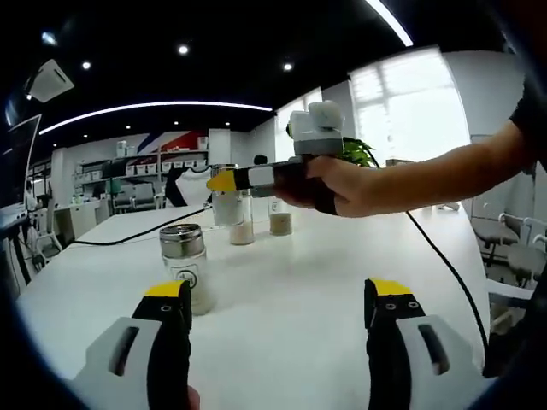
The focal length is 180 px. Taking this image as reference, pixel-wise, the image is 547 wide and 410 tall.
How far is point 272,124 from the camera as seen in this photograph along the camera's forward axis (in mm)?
4366

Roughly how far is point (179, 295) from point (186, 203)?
43.45 inches

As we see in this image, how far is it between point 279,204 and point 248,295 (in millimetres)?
242

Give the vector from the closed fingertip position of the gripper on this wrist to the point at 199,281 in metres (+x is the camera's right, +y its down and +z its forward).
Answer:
(-0.071, 0.022, 0.021)

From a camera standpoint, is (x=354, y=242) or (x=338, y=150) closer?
(x=338, y=150)

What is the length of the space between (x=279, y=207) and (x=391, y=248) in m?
0.252

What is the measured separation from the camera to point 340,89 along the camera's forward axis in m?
2.431

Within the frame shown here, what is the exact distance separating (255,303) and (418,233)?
40.3 centimetres

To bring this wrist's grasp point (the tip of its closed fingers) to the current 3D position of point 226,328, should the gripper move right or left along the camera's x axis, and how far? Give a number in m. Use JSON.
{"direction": "left", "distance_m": 0.046}

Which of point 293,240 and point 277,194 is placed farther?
point 293,240

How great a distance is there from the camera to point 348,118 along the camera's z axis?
2.450 m

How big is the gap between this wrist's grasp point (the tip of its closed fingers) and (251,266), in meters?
0.147

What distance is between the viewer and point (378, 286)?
87 millimetres

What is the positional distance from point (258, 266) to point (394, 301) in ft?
0.719

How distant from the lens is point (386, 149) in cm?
204.0

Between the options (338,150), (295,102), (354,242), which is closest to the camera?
(338,150)

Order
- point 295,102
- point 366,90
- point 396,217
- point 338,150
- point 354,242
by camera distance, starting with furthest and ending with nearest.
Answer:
point 295,102 > point 366,90 > point 396,217 > point 354,242 > point 338,150

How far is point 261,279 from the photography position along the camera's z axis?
0.731 feet

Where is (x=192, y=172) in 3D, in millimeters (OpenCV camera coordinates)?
(-592, -219, 1121)

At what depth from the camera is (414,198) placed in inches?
6.52

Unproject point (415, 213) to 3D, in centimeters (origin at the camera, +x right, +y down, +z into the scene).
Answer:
(51.8, 3.7, 53.8)

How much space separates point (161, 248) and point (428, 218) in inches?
27.72

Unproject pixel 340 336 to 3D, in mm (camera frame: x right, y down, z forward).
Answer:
(52, 112, 116)

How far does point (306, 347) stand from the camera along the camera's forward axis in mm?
109

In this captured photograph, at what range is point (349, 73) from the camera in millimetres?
2201

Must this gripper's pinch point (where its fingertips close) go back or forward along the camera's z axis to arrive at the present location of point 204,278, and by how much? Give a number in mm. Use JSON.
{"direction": "forward", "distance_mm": 27}

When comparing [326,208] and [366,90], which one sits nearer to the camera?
[326,208]
